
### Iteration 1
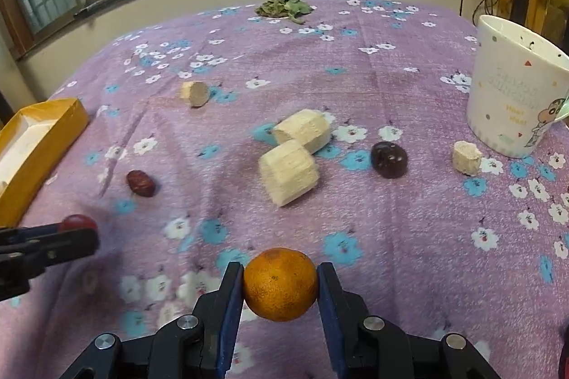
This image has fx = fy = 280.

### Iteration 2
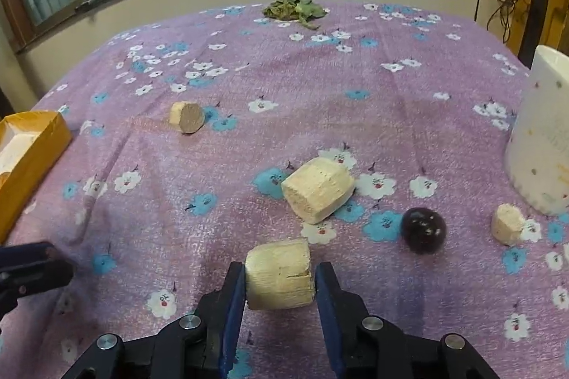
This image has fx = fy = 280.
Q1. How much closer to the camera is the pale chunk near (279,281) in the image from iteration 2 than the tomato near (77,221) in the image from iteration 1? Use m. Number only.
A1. 0.057

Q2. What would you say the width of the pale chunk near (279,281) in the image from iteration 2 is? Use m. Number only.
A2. 0.025

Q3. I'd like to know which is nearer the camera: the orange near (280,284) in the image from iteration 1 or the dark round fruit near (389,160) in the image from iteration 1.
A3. orange

